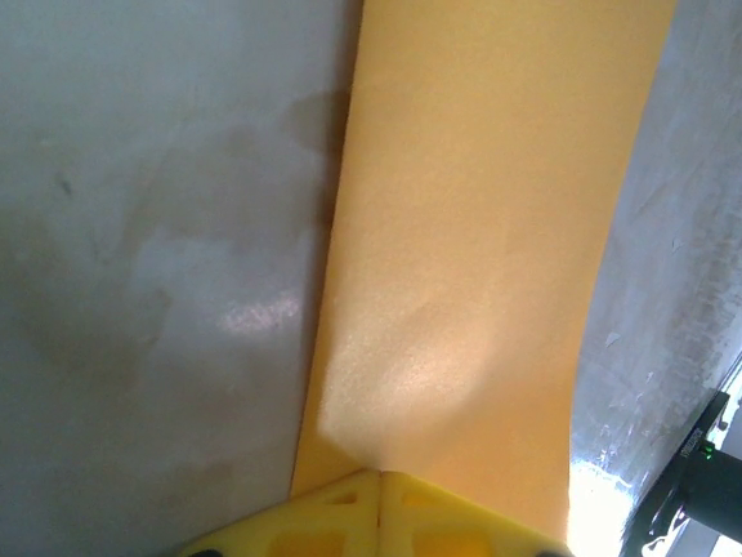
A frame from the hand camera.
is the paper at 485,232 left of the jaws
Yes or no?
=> No
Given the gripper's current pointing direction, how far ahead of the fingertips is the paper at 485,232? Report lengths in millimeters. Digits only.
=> 18
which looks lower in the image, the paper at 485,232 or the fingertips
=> The fingertips
